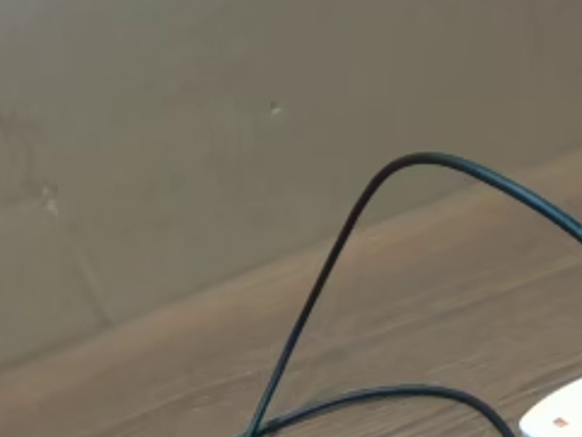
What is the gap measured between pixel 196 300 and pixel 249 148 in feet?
0.420

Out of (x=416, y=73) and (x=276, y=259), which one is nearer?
(x=416, y=73)

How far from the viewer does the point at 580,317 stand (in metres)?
0.420

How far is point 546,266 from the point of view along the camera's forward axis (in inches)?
18.81

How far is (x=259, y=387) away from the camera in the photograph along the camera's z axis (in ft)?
1.560

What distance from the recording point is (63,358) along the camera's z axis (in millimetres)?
623

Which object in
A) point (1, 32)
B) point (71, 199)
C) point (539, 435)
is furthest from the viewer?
point (71, 199)

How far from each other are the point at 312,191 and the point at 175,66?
0.141 meters

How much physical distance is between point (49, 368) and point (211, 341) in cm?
15.6

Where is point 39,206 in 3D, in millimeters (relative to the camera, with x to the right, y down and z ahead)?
(-199, -9, 617)

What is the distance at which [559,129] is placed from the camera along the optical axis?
617mm

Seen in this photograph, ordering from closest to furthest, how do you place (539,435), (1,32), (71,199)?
(539,435)
(1,32)
(71,199)

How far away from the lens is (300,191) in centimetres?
62.3

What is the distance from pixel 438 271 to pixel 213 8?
9.66 inches

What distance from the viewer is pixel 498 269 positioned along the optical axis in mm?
497

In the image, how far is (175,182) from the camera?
2.019 ft

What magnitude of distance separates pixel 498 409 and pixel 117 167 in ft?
1.166

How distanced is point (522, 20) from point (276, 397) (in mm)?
331

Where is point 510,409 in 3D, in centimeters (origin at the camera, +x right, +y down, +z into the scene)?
(10.6, 9.2, 37.4)

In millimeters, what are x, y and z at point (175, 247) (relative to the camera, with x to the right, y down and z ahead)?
(-94, 25, 632)

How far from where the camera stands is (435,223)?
0.587m
